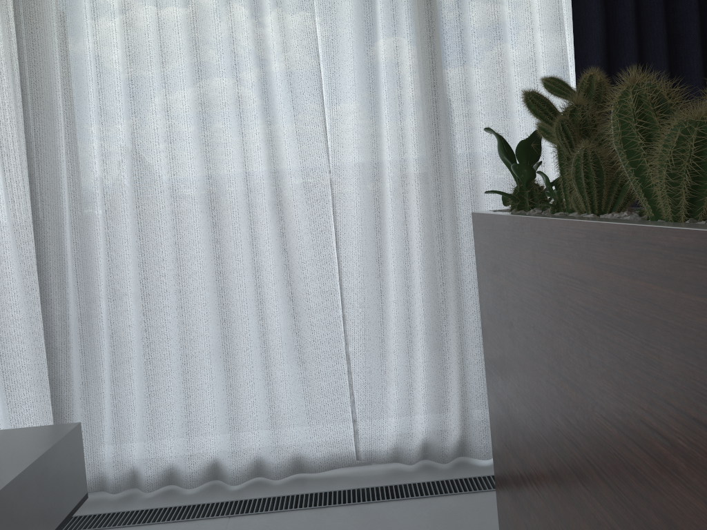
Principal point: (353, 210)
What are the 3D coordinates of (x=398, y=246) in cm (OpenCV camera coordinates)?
(17, 13, 229)

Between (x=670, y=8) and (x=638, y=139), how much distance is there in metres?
1.90

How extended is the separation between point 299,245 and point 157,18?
98 centimetres

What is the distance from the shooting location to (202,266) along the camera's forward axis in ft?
7.55

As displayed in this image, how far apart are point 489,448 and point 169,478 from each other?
1204 mm

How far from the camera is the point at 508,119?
223cm

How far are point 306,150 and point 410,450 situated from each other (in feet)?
3.88

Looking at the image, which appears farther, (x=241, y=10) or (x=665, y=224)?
(x=241, y=10)

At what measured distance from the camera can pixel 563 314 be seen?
0.94m

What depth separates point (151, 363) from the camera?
224 cm

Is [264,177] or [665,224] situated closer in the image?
[665,224]

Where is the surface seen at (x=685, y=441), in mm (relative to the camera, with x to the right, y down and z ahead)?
(336, 233, 617)

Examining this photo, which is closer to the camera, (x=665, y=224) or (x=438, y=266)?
(x=665, y=224)

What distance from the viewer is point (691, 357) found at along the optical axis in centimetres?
59

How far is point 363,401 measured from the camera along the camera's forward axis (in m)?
2.29

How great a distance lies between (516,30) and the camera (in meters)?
2.31

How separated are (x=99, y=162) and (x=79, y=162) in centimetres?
7

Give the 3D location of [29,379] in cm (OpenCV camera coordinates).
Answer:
(-122, 64, 230)

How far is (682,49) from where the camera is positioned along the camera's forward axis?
224 cm

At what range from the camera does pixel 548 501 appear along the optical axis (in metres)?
1.11

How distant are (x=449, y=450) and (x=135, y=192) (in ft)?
4.92
